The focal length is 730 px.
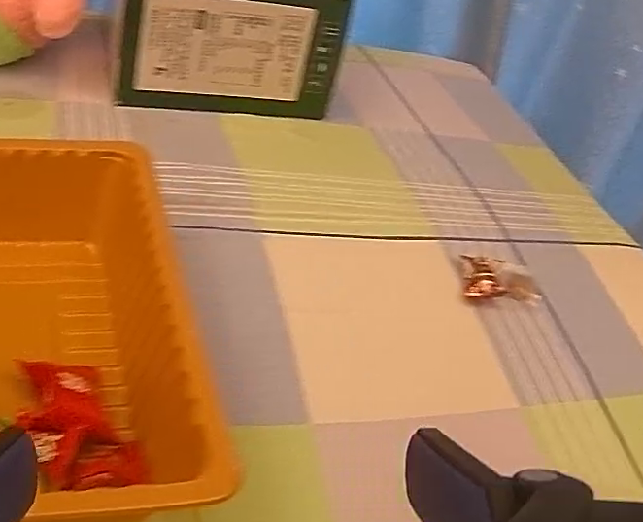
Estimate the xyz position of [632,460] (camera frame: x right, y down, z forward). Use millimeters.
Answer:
(211, 130, 442)

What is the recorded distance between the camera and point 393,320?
19.33 inches

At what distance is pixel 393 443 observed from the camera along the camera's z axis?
40.7 cm

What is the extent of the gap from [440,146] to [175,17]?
0.29 meters

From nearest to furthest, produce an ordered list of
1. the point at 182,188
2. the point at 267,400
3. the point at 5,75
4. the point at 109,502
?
1. the point at 109,502
2. the point at 267,400
3. the point at 182,188
4. the point at 5,75

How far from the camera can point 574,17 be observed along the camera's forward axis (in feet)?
3.22

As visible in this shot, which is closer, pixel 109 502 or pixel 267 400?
pixel 109 502

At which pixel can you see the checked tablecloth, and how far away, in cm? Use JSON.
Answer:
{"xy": [340, 349], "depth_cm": 45.7}

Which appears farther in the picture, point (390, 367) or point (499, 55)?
point (499, 55)

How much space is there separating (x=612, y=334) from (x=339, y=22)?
0.36 m

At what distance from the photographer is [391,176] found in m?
0.64

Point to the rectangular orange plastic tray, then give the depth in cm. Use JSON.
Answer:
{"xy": [189, 330], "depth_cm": 34.5}

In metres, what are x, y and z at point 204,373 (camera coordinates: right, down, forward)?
(-0.053, 0.051, 0.325)

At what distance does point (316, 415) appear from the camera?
0.41m

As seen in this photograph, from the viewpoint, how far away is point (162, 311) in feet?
1.18

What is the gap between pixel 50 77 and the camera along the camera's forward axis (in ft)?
2.06

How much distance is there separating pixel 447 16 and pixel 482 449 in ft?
2.31

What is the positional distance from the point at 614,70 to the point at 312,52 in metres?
0.56

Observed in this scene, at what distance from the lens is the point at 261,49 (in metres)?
0.63
